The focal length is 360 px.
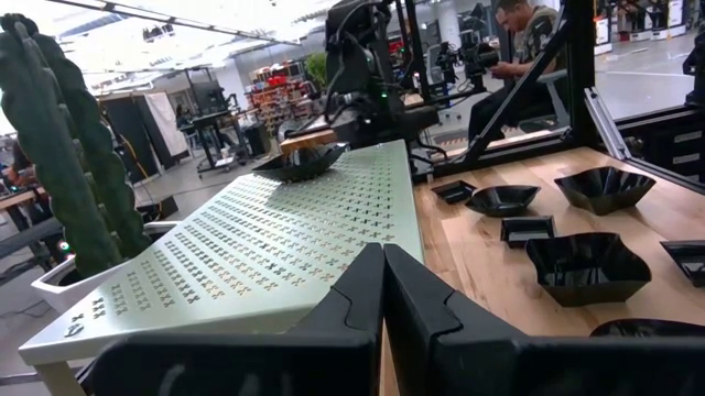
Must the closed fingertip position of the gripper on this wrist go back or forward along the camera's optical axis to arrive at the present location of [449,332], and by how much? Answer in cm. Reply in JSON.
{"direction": "back", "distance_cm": 5.1}

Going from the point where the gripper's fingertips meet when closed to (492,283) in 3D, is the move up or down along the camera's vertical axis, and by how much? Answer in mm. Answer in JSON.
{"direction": "down", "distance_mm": 87}

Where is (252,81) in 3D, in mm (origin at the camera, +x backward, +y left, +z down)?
(-4955, 1417, -1664)

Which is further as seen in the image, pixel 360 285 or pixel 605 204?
pixel 605 204

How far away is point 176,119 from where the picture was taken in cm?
486.3

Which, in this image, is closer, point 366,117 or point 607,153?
point 366,117

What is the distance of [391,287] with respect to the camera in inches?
3.42

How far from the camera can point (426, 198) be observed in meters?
0.799

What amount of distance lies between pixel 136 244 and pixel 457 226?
1.604ft

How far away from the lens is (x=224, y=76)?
5011mm

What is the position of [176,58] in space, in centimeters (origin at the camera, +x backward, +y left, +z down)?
(-472.4, 237.1, -190.3)

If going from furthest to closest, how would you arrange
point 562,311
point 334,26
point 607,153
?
point 607,153
point 334,26
point 562,311

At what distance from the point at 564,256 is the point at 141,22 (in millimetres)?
5550

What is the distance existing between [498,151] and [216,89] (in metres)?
4.746

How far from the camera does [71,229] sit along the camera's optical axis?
336 millimetres

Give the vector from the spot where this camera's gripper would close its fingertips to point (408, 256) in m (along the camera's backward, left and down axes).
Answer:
(0.015, -0.004, -0.004)

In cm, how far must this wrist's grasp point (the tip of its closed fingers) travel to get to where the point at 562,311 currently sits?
36.1

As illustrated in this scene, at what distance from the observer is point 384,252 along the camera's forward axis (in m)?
0.098

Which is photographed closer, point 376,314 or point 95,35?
point 376,314

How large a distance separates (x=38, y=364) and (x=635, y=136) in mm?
1188

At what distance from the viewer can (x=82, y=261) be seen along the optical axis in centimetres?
34.4

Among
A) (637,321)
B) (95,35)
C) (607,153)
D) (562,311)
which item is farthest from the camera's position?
(95,35)

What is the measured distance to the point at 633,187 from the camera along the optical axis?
54.2 cm

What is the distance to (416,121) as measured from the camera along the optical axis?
0.539 metres

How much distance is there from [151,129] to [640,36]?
6.293m

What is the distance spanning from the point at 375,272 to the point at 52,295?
1.265ft

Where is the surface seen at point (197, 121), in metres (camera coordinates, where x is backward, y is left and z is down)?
(-4.903, 2.163, -1.102)
